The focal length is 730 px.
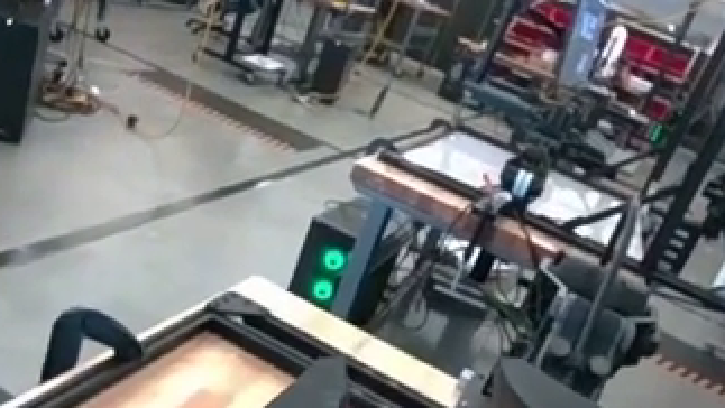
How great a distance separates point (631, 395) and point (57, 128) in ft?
10.482

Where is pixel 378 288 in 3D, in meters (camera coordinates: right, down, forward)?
(0.052, 0.294, 2.498)

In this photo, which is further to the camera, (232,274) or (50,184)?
(50,184)

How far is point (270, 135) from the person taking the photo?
17.049ft

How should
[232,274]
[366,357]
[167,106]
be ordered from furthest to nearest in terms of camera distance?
[167,106]
[232,274]
[366,357]

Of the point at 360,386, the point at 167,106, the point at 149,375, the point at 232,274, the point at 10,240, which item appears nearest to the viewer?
the point at 149,375

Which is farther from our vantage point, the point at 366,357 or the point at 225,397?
the point at 366,357

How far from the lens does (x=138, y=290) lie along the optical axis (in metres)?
2.680

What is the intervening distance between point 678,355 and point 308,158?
8.691 feet

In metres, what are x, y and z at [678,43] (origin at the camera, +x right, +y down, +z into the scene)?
(2.160, -1.085, 5.073)

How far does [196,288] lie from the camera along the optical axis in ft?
9.328

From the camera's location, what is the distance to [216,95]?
5.652 m

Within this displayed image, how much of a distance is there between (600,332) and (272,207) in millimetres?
3609

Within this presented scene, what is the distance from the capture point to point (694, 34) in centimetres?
506.1

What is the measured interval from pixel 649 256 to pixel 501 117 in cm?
145.7

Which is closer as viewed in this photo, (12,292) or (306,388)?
(306,388)

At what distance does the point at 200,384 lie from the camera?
0.766 metres

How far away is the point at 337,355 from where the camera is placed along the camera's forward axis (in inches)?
35.08

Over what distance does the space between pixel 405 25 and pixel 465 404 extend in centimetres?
528.2

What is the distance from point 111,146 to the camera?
155.50 inches

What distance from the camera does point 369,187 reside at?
6.195ft

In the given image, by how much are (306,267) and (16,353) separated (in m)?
0.933

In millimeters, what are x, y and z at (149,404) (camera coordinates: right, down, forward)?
(-212, 200, 705)
